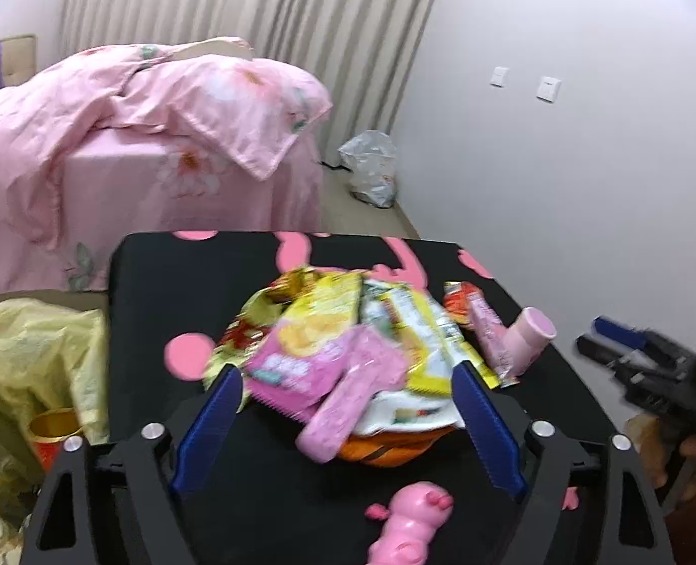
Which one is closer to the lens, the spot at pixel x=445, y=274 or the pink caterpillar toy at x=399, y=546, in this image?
the pink caterpillar toy at x=399, y=546
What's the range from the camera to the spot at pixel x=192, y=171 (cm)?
36.3cm
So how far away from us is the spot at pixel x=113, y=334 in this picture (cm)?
19.0cm
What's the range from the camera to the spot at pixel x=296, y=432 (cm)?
18.8cm
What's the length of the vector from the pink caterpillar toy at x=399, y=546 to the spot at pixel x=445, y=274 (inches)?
14.8in
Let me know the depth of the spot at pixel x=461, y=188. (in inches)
48.8in
